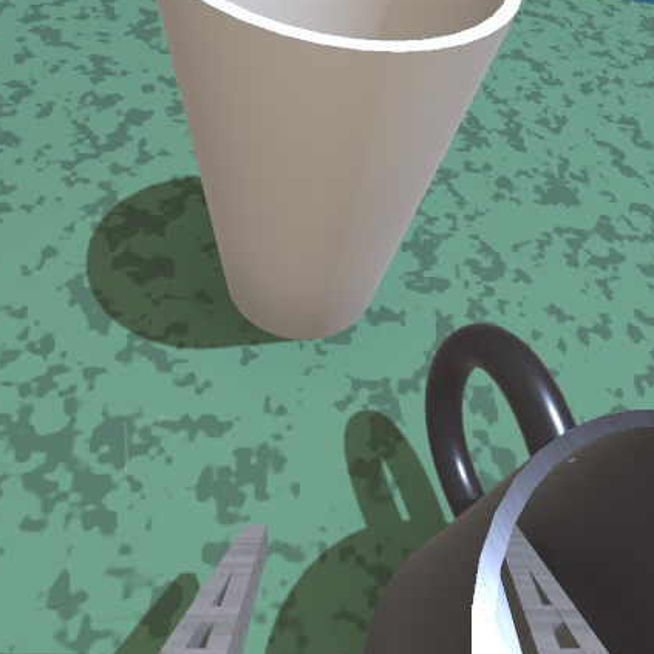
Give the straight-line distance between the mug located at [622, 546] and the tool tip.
It measures 7.2 centimetres.
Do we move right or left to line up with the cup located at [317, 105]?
Left, as far as I can tell.
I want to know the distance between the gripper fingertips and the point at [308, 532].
approx 5.9 centimetres
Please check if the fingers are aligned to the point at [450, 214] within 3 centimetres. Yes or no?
No.
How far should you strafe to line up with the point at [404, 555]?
Maybe 0.8 centimetres to the right.
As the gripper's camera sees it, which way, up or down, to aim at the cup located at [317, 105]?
Up, in its own frame.
